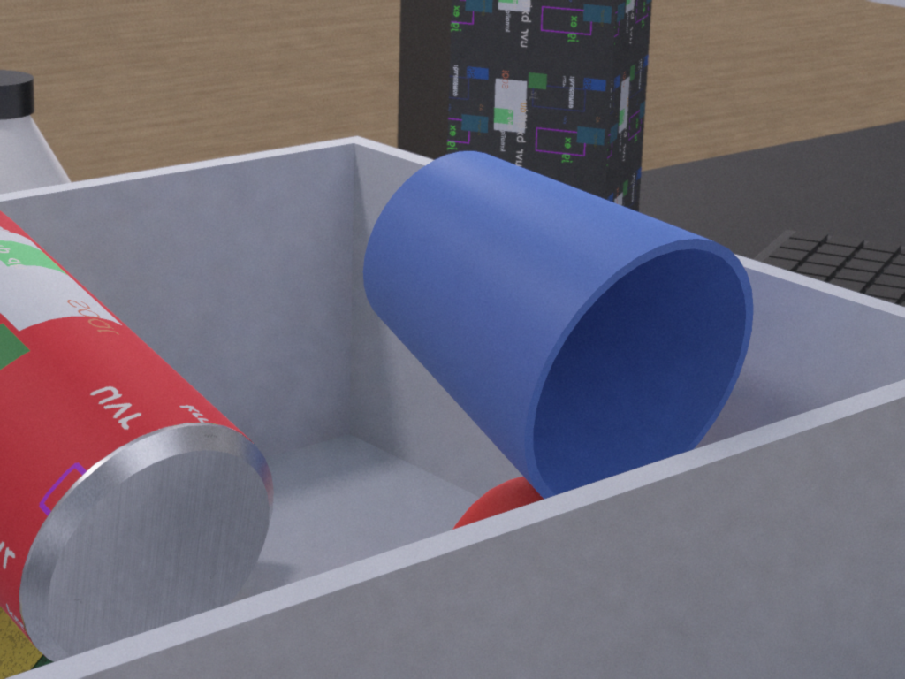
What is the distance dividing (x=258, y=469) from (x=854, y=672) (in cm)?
17.5

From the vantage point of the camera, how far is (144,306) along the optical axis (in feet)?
2.294

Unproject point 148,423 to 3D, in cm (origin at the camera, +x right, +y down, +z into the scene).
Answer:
(-6.6, 1.8, 43.2)

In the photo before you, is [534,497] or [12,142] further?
[12,142]

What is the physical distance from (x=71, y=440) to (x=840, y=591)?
0.202 metres

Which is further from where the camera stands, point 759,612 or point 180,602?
point 759,612

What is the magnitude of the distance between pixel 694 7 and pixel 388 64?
127.0cm

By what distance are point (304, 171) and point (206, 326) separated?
0.222 feet

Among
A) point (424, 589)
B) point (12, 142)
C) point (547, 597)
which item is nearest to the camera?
point (424, 589)

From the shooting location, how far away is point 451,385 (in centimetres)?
55.3

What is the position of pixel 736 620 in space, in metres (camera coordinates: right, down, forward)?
(0.069, 0.068, 0.480)

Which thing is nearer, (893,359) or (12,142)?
(893,359)

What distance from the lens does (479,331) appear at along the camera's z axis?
53.2cm

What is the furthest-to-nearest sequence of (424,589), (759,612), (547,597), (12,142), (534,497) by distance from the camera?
(12,142) → (534,497) → (759,612) → (547,597) → (424,589)

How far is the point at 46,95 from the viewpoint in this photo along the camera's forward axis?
14.126 ft

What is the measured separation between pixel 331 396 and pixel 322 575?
37.5 cm

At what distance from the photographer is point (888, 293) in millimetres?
929

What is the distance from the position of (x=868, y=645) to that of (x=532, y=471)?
99 millimetres

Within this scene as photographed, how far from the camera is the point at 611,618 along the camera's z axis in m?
0.448

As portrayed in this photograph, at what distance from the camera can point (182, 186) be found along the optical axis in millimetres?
696

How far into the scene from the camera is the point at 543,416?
0.583 m

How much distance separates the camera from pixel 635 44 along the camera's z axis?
0.867 meters

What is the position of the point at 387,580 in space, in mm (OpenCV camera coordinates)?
(-13, 48, 398)
